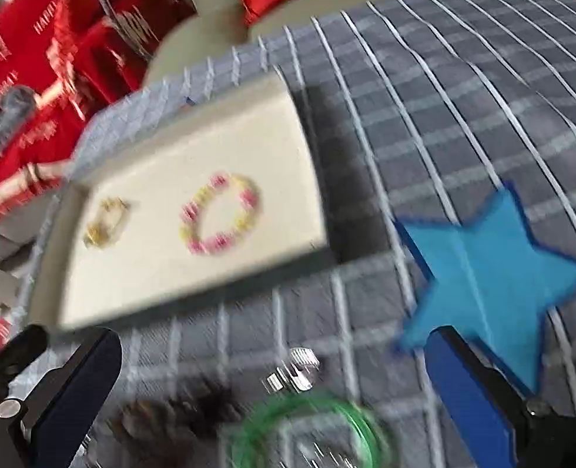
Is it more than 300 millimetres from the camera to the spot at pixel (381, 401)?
no
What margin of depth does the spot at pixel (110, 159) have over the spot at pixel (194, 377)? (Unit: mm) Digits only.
156
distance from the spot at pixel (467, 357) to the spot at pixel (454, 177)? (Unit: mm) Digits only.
166
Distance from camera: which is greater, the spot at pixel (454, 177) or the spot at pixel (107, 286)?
spot at pixel (107, 286)
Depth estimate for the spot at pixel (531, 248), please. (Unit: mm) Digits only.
176
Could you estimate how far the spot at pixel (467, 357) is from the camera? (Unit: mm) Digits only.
85
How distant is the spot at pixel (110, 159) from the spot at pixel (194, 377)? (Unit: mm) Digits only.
275
